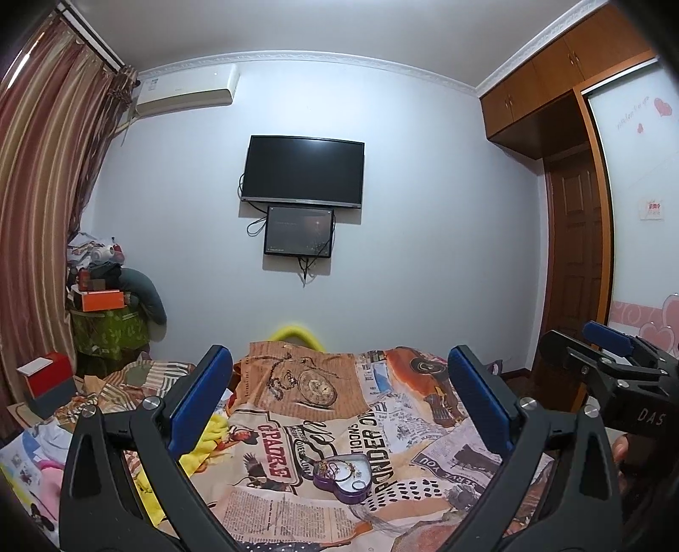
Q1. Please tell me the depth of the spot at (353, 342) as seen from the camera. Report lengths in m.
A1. 1.653 m.

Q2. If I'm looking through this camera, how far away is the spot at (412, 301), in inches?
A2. 66.5 in.

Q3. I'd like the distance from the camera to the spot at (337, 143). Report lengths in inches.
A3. 58.8 in.

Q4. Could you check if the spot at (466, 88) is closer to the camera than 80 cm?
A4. No.

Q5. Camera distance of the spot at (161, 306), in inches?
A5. 54.8 in.

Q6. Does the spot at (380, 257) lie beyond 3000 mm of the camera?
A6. No.

